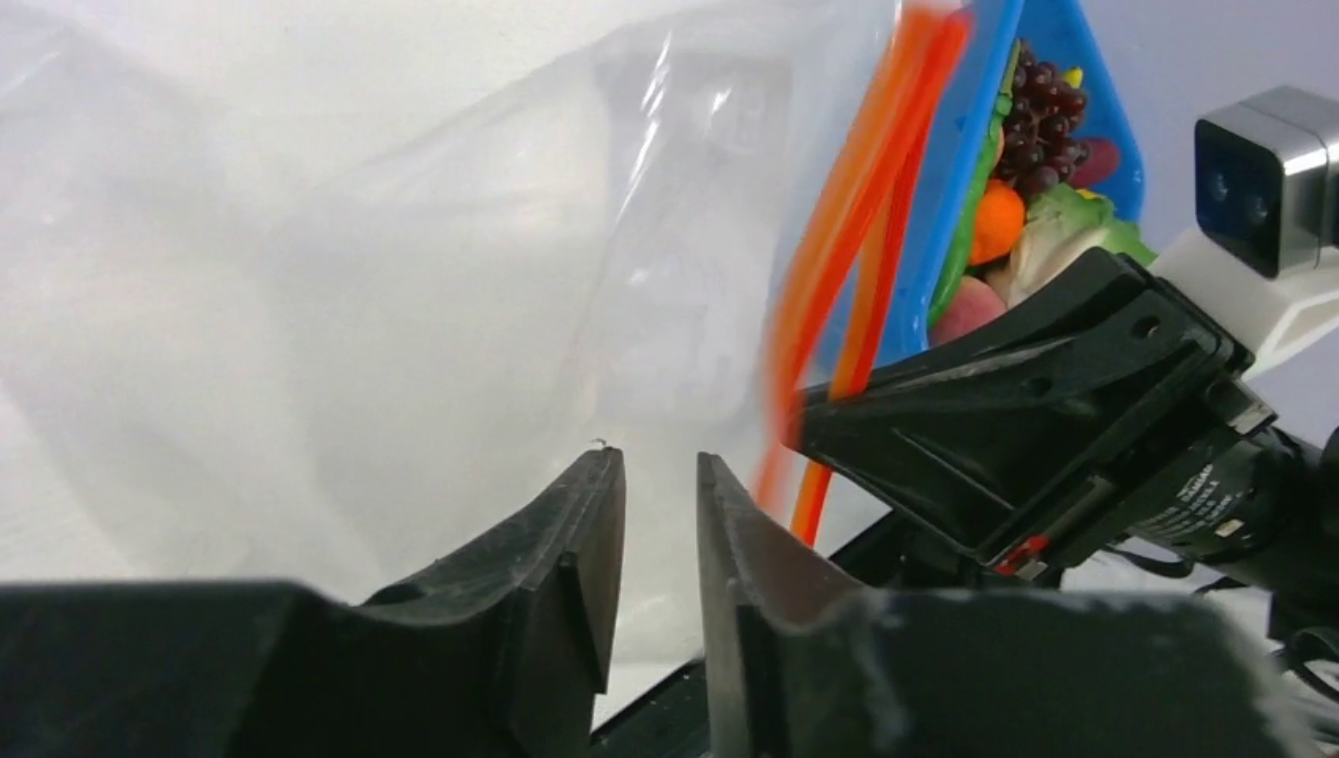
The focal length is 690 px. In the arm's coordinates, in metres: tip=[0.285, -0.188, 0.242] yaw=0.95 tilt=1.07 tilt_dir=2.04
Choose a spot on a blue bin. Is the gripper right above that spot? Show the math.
Blue bin: pixel (963, 111)
Spot straight below the gripper: (359, 421)
Offset right in the picture ~ 0.369 m
Offset up in the picture ~ 0.212 m
Picture right, in the arm's axes = (cos(yaw), sin(yaw)) = (cos(0.95), sin(0.95)) = (0.582, 0.813)
Picture up, in the arm's axes = (-sin(yaw), cos(yaw)) = (-0.813, 0.582)
Move = offset right * picture right + offset up * picture up = 0.369 * (0.582, 0.813) + 0.212 * (-0.813, 0.582) = (0.042, 0.423) m
Target = tip + move = (0.285, -0.188) + (0.042, 0.423) = (0.327, 0.235) m
Length of the move = sqrt(0.042**2 + 0.423**2) = 0.425 m
Lined up (within 0.02 m)? 0.425 >= 0.02, so no
